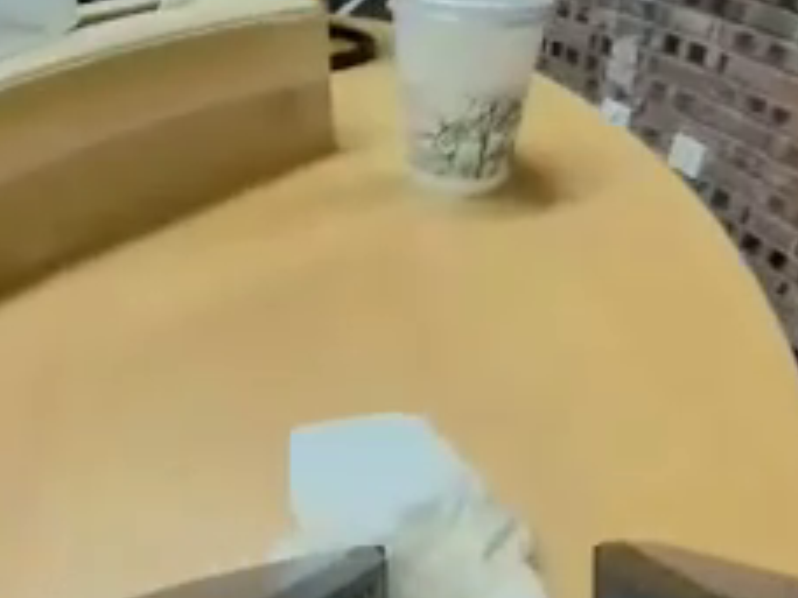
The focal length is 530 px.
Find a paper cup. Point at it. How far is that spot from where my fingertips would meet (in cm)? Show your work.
Where the fingertips would meet: pixel (511, 526), depth: about 11.0 cm
Paper cup: pixel (467, 82), depth: about 22.6 cm
Ahead = object depth - fingertip depth = 22.6 - 11.0 = 11.6 cm
Right of the fingertips: about -1.1 cm
Down from the fingertips: about -14.3 cm
Total distance = sqrt(ahead^2 + right^2 + down^2) = sqrt(11.6^2 + (-1.1)^2 + (-14.3)^2) = 18.4 cm
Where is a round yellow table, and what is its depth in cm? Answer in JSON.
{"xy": [218, 368], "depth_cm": 17.1}
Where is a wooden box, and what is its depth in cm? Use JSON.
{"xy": [78, 152], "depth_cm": 19.2}
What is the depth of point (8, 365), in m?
0.16
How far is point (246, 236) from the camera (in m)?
0.23
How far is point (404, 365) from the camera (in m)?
0.18
